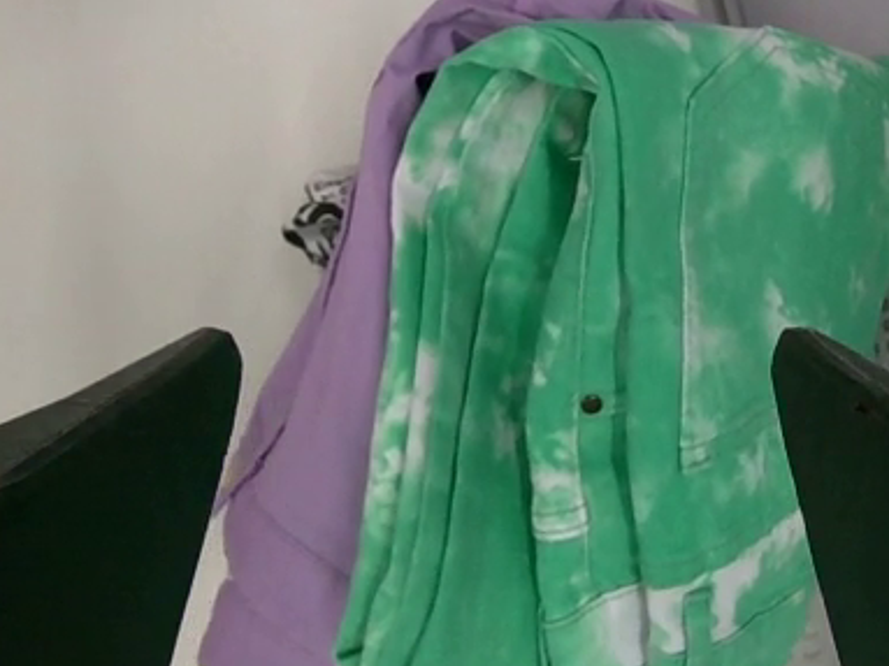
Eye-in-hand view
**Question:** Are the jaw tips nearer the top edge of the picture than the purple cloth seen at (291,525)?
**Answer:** yes

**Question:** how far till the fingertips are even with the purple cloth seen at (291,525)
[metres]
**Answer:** about 0.053 m

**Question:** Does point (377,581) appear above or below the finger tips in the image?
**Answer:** below

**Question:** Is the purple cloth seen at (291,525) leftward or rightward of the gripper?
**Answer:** left

